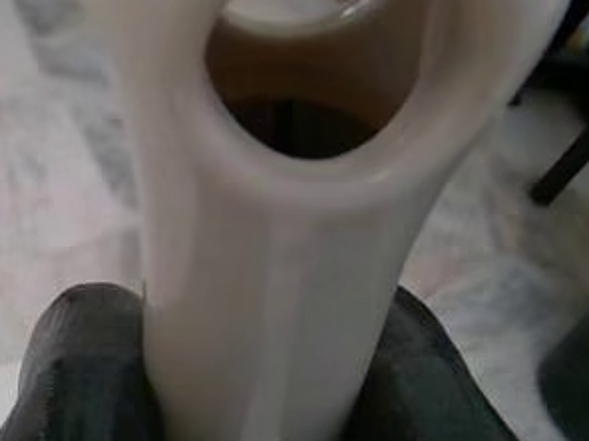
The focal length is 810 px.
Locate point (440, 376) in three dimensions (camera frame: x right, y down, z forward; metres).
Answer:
(0.013, 0.015, 0.077)

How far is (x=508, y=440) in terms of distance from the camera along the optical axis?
0.071 meters

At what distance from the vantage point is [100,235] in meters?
1.094

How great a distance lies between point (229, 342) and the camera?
0.213ft

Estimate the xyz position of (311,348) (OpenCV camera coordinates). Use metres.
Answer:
(0.001, 0.010, 0.066)

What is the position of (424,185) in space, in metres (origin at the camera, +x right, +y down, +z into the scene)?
(0.009, -0.002, 0.062)

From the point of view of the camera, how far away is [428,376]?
0.077 metres

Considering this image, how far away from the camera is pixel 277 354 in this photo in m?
0.066

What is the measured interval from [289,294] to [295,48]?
0.067 ft

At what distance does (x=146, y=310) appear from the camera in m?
0.070

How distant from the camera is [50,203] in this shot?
109.7cm

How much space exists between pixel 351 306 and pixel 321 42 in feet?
0.070

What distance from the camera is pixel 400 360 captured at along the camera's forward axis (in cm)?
7.9

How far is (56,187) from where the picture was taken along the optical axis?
1.122 metres
